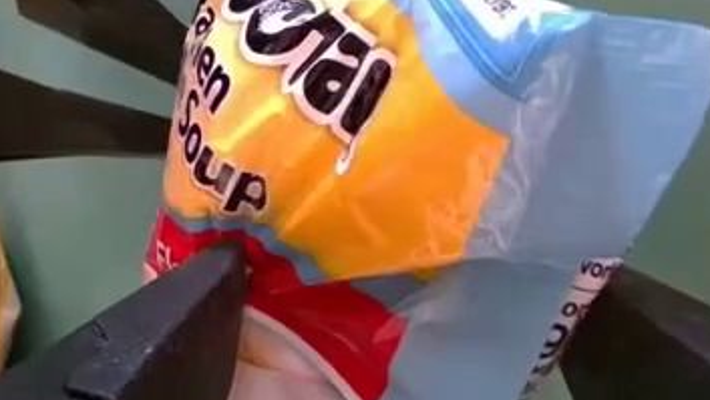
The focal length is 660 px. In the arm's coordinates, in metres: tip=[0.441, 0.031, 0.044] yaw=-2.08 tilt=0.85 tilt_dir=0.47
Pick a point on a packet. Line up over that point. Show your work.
Packet: at (437, 125)
Spot straight below the gripper: (410, 279)
Gap right in the image ≈ 0.017 m
Gap up in the image ≈ 0.022 m
Image right, in the arm's axes = (cos(yaw), sin(yaw)) = (cos(-2.08), sin(-2.08)) = (-0.487, -0.873)
Image up, in the arm's axes = (-sin(yaw), cos(yaw)) = (0.873, -0.487)
Move = gap right × image right + gap up × image up = 0.017 × (-0.487, -0.873) + 0.022 × (0.873, -0.487) = (0.011, -0.026) m
New position = tip + move = (0.441, 0.031) + (0.011, -0.026) = (0.452, 0.005) m
Distance to move = √(0.011² + (-0.026)²) = 0.028 m
Already lined up (within 0.02 m)? 0.028 ≥ 0.02, so no
